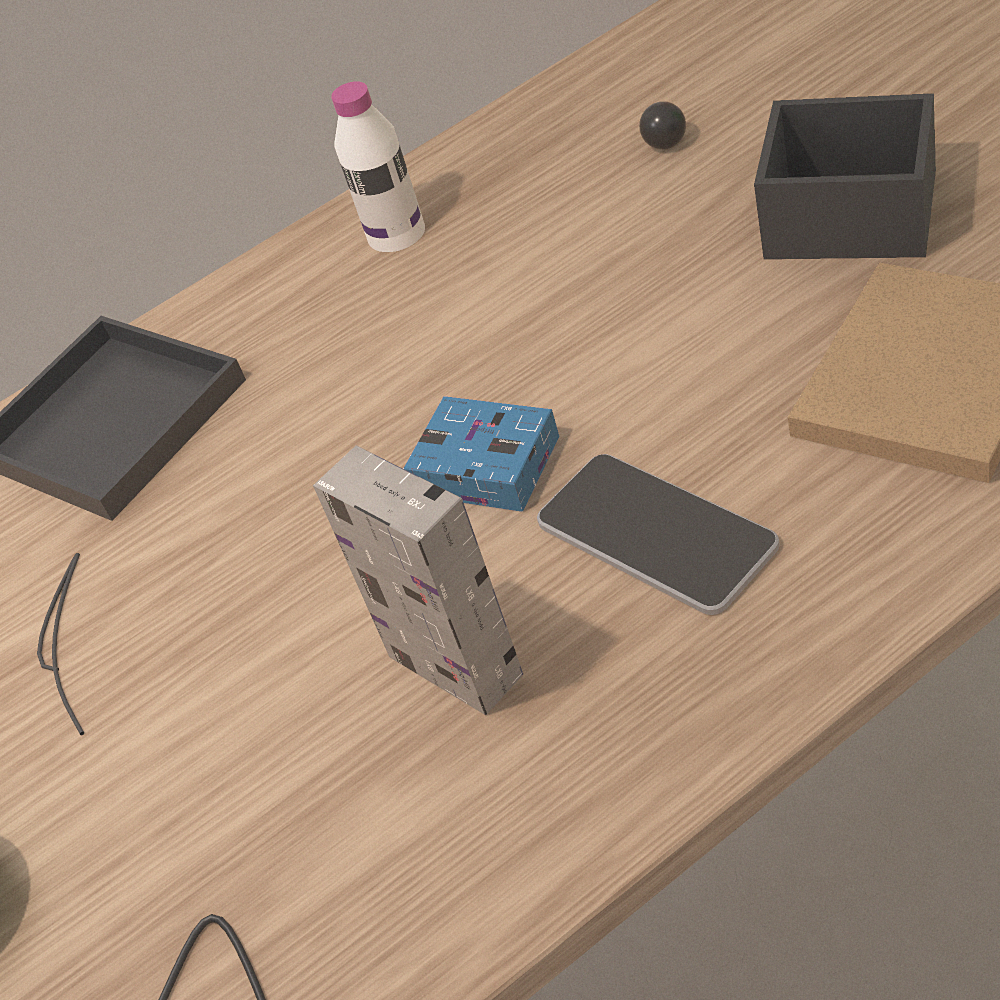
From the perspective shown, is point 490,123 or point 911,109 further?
point 490,123

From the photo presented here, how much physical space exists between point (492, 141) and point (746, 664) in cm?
63.7

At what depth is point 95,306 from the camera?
272.4cm

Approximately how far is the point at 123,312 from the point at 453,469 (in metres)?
1.724

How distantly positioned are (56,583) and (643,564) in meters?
0.437

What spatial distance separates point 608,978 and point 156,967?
2.805ft

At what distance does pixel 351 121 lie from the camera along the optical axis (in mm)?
1266

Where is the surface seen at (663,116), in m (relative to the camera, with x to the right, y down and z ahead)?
(0.137, -0.322, 1.330)

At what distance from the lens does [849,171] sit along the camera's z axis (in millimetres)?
1273

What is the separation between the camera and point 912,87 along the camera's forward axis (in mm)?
1342

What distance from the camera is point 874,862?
1.706 m

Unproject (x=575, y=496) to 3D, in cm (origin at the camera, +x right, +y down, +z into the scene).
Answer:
(5.2, -0.2, 109.4)

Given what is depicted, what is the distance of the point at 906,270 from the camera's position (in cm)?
115.8

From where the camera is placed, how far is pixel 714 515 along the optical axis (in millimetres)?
1054

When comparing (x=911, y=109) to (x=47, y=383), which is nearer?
(x=911, y=109)

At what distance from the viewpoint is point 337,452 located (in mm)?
1190

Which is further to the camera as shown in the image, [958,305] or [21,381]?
[21,381]
